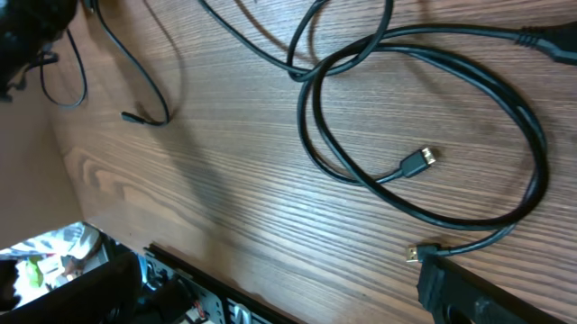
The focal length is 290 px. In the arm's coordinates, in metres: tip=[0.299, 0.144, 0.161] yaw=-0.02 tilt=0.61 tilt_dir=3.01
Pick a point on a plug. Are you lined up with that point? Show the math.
Plug: pixel (552, 40)
Spot straight below the gripper: (413, 141)
Error right in the picture ≈ 0.064 m
Error up in the picture ≈ 0.072 m
Picture right, in the arm's axes = (cos(yaw), sin(yaw)) = (cos(-0.02), sin(-0.02)) = (1.000, -0.020)
Picture up, in the arm's axes = (-sin(yaw), cos(yaw)) = (0.020, 1.000)
Move = error right · picture right + error up · picture up = 0.064 · (1.000, -0.020) + 0.072 · (0.020, 1.000) = (0.065, 0.071) m
Target = tip + move = (0.299, 0.144) + (0.065, 0.071) = (0.364, 0.215) m
Length of the move = √(0.065² + 0.071²) = 0.096 m
Lined up (within 0.02 m)? 0.096 ≥ 0.02, so no
